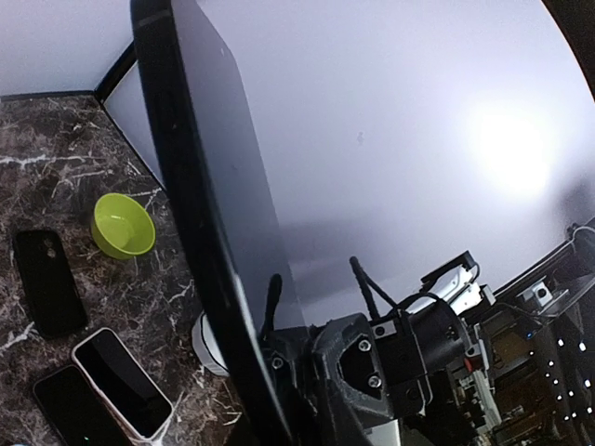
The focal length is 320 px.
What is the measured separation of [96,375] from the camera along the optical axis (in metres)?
0.313

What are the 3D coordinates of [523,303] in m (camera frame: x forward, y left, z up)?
(0.648, -0.600, -0.202)

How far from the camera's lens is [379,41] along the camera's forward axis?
1.809 feet

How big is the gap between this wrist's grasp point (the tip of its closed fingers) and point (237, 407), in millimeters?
468

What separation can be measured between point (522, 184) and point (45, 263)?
0.895m

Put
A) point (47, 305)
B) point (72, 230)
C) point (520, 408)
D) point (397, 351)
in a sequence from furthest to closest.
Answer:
point (520, 408)
point (72, 230)
point (47, 305)
point (397, 351)

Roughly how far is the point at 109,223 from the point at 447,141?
656 millimetres

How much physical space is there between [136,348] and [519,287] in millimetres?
826

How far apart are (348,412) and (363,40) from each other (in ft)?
2.153

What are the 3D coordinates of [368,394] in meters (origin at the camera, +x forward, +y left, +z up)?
(0.146, -0.041, -0.088)

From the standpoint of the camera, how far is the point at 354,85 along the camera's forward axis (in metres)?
0.594

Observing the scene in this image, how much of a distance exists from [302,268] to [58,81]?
70.8 cm

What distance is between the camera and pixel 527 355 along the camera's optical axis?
266.5 centimetres

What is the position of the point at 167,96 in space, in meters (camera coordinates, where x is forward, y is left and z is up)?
(0.051, 0.022, 0.023)

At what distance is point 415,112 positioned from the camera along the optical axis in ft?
1.924

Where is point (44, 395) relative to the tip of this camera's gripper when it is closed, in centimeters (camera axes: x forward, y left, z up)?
(15.0, 27.2, -13.4)

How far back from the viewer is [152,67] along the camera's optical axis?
51 millimetres

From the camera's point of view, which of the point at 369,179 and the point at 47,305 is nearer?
the point at 47,305

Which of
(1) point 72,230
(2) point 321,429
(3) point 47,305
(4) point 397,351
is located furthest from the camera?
(1) point 72,230

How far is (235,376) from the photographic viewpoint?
57 millimetres

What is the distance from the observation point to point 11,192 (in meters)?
0.340

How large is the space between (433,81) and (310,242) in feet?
1.463

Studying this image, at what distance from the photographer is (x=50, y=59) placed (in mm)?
437

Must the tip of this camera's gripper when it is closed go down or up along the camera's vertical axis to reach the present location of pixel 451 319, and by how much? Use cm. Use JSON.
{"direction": "down", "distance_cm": 2.5}

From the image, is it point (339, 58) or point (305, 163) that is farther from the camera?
point (305, 163)

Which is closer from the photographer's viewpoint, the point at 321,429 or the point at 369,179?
the point at 321,429

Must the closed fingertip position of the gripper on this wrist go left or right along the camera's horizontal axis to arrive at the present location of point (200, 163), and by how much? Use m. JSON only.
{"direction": "left", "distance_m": 0.018}
